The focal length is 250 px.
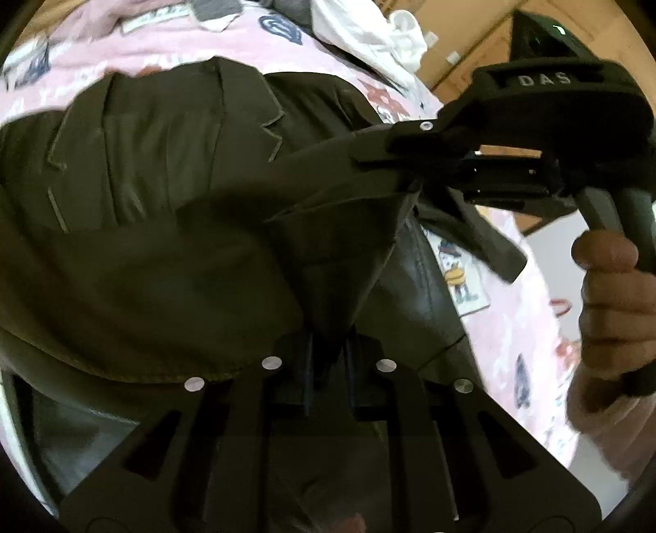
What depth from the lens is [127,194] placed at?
176 millimetres

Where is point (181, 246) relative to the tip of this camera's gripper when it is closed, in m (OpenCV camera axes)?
(-0.123, -0.044, 0.056)

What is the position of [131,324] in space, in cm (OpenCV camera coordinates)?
(-15.2, 5.1, 14.7)

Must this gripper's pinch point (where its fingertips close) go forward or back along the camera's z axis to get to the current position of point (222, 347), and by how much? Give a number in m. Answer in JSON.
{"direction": "forward", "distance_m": 0.042}

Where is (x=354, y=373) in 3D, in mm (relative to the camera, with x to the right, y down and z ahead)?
(9, 41, 82)

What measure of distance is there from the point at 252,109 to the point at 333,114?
0.106 metres

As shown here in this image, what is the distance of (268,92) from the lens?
286 millimetres

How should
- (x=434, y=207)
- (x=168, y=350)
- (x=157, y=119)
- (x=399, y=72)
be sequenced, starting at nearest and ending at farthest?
(x=168, y=350) → (x=157, y=119) → (x=434, y=207) → (x=399, y=72)

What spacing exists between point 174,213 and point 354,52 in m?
0.561

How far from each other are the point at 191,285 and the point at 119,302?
0.221ft

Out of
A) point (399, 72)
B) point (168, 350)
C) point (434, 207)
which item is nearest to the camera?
point (168, 350)

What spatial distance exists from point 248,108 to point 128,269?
245mm

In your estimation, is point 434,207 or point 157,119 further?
point 434,207

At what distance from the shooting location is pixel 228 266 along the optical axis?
0.643 feet

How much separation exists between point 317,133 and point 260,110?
0.281ft

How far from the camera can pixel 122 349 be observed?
13.5 cm

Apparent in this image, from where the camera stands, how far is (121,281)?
0.503 ft

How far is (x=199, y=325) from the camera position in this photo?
0.171 metres

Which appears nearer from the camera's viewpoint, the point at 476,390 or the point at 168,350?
the point at 476,390

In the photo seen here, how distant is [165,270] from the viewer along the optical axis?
174 mm

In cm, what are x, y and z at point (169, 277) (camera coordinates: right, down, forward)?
(-12.7, 1.5, 17.4)

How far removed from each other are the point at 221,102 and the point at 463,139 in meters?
0.309

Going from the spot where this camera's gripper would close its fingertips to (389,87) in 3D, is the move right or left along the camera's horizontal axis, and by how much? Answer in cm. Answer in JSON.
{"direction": "right", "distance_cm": 16.9}

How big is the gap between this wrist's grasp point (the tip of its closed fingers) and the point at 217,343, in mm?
98

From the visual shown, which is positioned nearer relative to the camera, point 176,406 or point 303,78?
point 176,406

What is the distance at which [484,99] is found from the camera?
0.064m

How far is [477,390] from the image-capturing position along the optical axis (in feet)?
0.214
